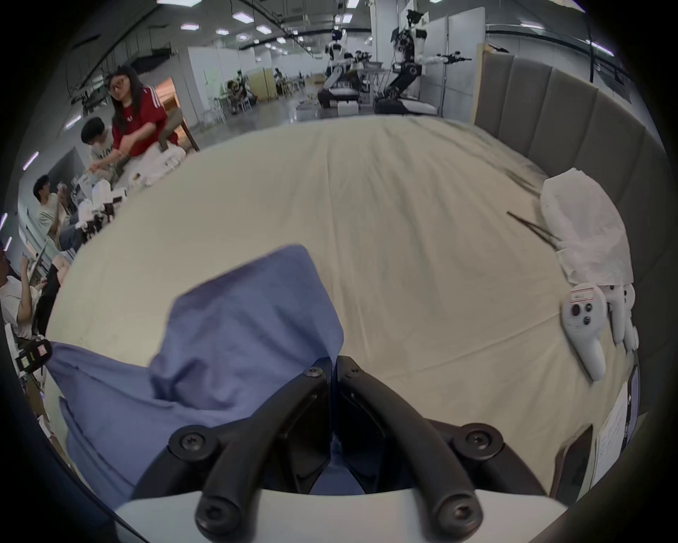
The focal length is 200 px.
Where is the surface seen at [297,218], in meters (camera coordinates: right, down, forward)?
(-0.053, -0.068, 0.246)

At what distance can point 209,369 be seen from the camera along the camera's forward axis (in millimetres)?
141

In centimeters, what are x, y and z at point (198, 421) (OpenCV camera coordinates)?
(-12.1, 12.9, 11.2)

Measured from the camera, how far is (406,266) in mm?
194

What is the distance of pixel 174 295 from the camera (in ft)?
0.633

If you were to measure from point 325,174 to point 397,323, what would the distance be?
0.259m

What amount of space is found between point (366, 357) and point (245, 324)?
107mm

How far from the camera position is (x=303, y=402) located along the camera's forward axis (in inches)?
2.53

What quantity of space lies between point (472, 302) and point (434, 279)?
4.5 cm

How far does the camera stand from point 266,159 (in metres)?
0.378

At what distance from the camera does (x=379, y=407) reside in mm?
61

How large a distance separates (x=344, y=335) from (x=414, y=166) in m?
0.310

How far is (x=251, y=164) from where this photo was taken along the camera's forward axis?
371 mm

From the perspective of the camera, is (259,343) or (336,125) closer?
(259,343)

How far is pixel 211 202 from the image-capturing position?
299mm

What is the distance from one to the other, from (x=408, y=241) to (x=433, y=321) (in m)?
0.092

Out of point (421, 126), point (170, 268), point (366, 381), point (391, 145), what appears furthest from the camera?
point (421, 126)

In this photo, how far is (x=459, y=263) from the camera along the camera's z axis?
19.1 centimetres

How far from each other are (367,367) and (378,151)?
1.249ft

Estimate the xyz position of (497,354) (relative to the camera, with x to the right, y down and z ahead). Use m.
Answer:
(0.143, 0.074, 0.134)

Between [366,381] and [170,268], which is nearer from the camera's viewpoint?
[366,381]

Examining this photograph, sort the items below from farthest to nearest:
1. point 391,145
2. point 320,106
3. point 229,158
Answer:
point 320,106 > point 229,158 > point 391,145

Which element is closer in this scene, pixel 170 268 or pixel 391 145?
pixel 170 268
